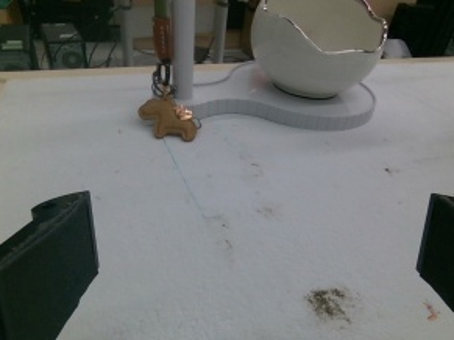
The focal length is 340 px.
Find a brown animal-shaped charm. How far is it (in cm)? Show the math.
Position in the image: (170, 116)
Edges: (155, 131), (185, 108)
Size in the image = √((185 - 155)² + (131 - 108)²) = 38 px
Actual size ≈ 3.5 cm
Depth = focal length × actual size / size in the image = 340 × 3.5 / 38 = 31.3 cm
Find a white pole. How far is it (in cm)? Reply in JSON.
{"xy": [183, 21], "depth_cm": 28.4}
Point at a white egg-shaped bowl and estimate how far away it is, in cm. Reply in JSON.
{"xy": [295, 53], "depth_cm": 31.4}
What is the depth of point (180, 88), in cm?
32.0
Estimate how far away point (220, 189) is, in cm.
24.5
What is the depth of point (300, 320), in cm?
16.8
